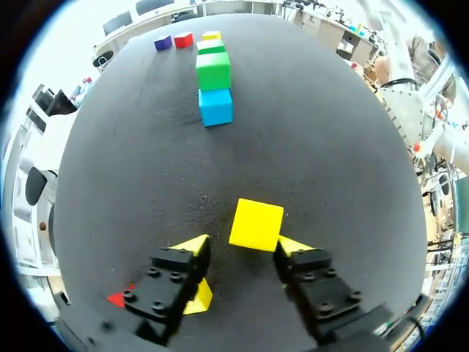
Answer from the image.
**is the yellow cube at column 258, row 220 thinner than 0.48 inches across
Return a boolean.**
False

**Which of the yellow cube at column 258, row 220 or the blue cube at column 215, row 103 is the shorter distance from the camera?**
Of the yellow cube at column 258, row 220 and the blue cube at column 215, row 103, the shallower in depth is the yellow cube.

